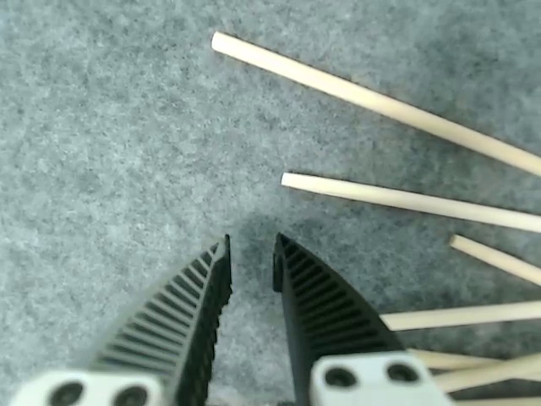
Q1. 30 cm: is pixel (229, 130) farther than that from the camera? Return JSON.
A1. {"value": false}

Q2. At what distance from the camera does pixel (215, 382) appear? I need it in centimetres. Round it. Return JSON.
A2. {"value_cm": 13}

Q3. Along the viewing direction, how far away is pixel (106, 42)? I need it in centimetres. Round it. Return JSON.
A3. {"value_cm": 12}

Q4. Next, the distance between pixel (354, 38) and pixel (215, 382). I need it in centimetres. Round it. Return JSON.
A4. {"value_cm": 12}

Q5. Give me the depth of pixel (395, 19). I need it in centimetres. Round it. Return JSON.
A5. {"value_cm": 11}

Q6. camera to pixel (160, 14) distance pls
I need it in centimetres. Round it. Return JSON.
A6. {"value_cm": 11}

Q7. what is distance of pixel (354, 38) to the camera
I need it in centimetres. Round it. Return JSON.
A7. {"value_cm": 11}

